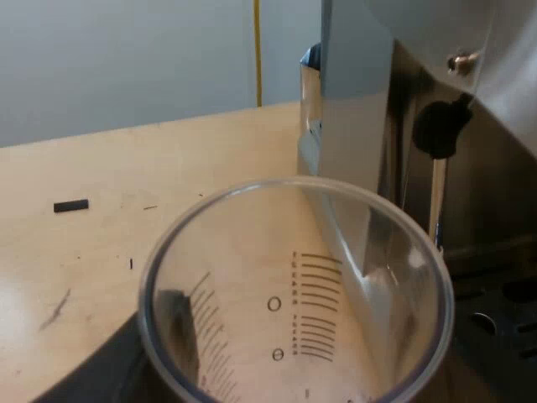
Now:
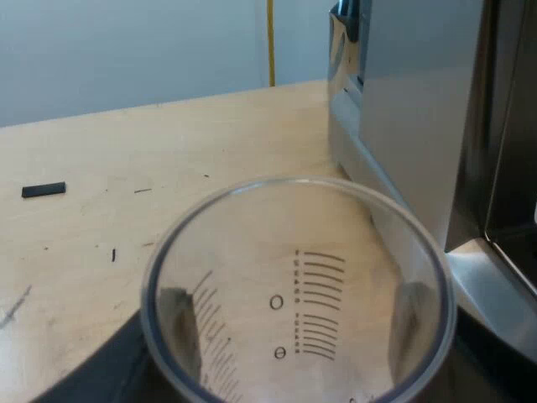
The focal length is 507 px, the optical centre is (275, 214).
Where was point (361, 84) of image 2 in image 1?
[321, 131]
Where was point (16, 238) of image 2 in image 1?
[54, 248]
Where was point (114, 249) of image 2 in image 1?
[131, 259]
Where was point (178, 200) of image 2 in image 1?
[178, 216]
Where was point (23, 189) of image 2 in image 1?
[55, 205]
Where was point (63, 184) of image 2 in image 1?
[86, 200]
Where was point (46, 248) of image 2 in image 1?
[79, 257]
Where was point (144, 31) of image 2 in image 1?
[142, 28]
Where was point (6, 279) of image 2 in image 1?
[50, 282]
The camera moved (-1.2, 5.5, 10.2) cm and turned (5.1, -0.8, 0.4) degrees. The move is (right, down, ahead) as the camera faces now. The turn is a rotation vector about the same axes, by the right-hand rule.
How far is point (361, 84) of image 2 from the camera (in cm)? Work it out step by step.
Match in image 1: (321, 131)
Lens distortion: small
Without the rotation = (321, 131) rotated by (-5.1, 0.8, -0.4) degrees = (327, 176)
Parallax in y = 176 - 84 = 92 px
Pixels from centre = 176 - 214 = -38 px
Depth = (focal length · move down - pixels from centre · move ahead) / parallax = (507 · 5.5 - (-38) · 10.2) / 92 = (2788.5 - (-387.6)) / 92 = 3176.1 / 92 = 34.5 cm
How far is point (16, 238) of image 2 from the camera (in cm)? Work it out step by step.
Match in image 1: (54, 248)
Lens distortion: small
Without the rotation = (54, 248) rotated by (-5.1, 0.8, -0.4) degrees = (61, 295)
Parallax in y = 295 - 238 = 57 px
Pixels from centre = 295 - 214 = 81 px
Depth = (focal length · move down - pixels from centre · move ahead) / parallax = (507 · 5.5 - 81 · 10.2) / 57 = (2788.5 - 826.2) / 57 = 1962.3 / 57 = 34.4 cm
